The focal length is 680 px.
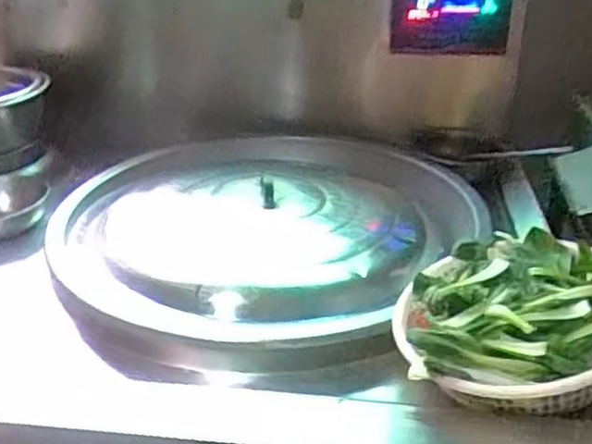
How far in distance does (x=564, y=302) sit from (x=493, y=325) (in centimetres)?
10.1

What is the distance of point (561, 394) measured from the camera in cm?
76.6

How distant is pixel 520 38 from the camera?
1.525 metres

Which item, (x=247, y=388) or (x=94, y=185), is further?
(x=94, y=185)

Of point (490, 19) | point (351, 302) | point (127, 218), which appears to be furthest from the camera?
point (490, 19)

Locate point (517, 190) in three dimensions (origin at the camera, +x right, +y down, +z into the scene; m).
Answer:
(0.459, -0.066, 1.411)

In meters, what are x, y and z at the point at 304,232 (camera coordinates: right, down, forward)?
(0.016, 0.020, 1.246)

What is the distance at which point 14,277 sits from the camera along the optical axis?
125.7 centimetres

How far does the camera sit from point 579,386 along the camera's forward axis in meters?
0.759

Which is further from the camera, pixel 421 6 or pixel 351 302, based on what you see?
pixel 421 6

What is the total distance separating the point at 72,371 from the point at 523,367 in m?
0.785

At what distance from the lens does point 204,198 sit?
4.231 ft

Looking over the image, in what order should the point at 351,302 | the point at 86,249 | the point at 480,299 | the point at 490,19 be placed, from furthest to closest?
1. the point at 490,19
2. the point at 86,249
3. the point at 351,302
4. the point at 480,299

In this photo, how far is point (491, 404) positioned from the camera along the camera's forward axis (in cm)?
79.3

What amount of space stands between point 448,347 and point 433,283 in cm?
14.7

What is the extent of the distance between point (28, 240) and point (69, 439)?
569mm

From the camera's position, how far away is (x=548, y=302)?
2.810 feet

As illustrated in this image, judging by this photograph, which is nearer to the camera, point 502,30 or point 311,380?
point 311,380

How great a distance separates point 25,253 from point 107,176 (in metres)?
0.283

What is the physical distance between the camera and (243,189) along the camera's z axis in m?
1.304

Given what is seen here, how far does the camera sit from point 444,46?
1807mm

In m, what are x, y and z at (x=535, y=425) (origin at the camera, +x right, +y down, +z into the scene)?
(0.279, 0.238, 0.793)

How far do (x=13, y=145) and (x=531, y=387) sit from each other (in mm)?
1187
